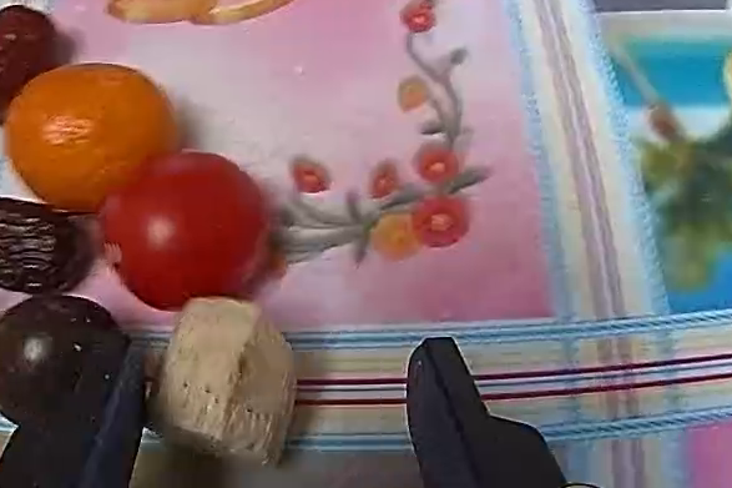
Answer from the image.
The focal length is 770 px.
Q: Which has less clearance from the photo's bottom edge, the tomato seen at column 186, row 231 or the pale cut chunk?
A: the pale cut chunk
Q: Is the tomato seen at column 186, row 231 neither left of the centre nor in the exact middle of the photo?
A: no
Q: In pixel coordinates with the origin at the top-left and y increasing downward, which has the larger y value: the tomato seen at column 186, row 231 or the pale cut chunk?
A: the pale cut chunk
